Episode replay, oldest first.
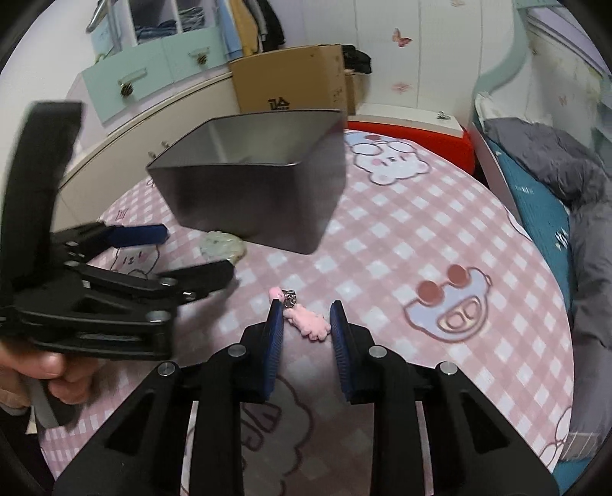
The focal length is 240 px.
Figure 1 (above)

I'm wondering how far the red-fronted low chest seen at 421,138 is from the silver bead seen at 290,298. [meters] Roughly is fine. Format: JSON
{"value_m": 1.30}
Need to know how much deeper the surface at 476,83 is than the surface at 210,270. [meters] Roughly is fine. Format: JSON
{"value_m": 0.77}
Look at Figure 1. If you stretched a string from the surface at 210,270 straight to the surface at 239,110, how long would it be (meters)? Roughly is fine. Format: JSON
{"value_m": 1.14}
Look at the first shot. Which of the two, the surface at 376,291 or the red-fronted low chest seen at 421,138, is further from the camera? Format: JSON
{"value": "red-fronted low chest seen at 421,138"}
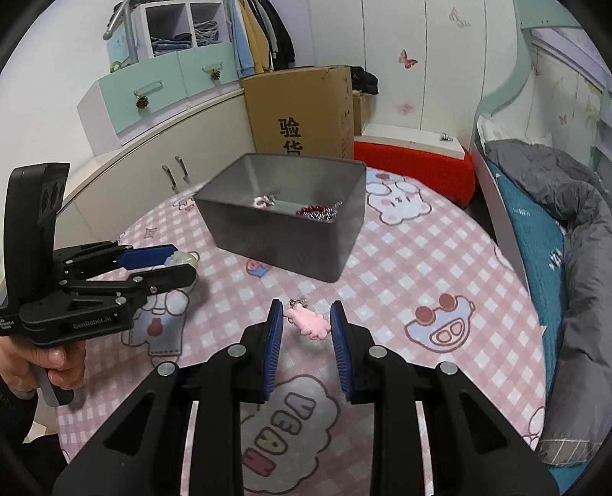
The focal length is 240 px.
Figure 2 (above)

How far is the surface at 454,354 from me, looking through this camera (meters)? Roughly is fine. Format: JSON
{"value_m": 0.14}
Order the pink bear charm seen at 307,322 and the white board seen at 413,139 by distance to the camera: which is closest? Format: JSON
{"value": "pink bear charm"}
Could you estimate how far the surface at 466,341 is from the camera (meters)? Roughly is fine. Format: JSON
{"value_m": 0.14}
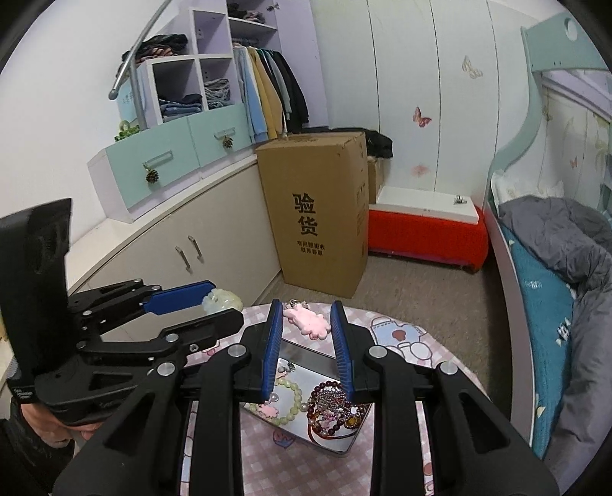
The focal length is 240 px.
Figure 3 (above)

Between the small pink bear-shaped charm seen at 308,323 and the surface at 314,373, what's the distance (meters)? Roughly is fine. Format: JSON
{"value_m": 0.19}
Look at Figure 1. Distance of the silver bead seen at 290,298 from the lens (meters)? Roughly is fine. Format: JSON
{"value_m": 0.13}
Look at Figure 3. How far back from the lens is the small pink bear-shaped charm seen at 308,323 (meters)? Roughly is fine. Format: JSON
{"value_m": 0.13}
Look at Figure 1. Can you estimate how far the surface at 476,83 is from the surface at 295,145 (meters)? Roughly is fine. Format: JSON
{"value_m": 1.58}
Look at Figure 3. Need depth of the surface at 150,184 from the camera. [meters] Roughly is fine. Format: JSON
{"value_m": 0.70}
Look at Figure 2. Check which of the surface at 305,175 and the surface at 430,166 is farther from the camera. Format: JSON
{"value": "surface at 430,166"}
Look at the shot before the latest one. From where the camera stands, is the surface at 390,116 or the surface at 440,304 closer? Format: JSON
{"value": "surface at 440,304"}
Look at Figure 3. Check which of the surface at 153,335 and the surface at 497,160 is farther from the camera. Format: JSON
{"value": "surface at 497,160"}
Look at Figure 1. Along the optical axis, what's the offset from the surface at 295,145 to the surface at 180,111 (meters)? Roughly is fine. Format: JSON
{"value_m": 0.50}
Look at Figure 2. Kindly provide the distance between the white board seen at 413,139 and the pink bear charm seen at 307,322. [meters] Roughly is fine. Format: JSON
{"value_m": 1.42}
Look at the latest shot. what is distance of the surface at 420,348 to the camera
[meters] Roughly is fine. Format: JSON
{"value_m": 0.27}
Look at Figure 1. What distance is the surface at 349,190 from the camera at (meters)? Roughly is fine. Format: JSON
{"value_m": 0.20}
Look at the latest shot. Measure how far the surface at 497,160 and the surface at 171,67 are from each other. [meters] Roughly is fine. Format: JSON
{"value_m": 1.83}
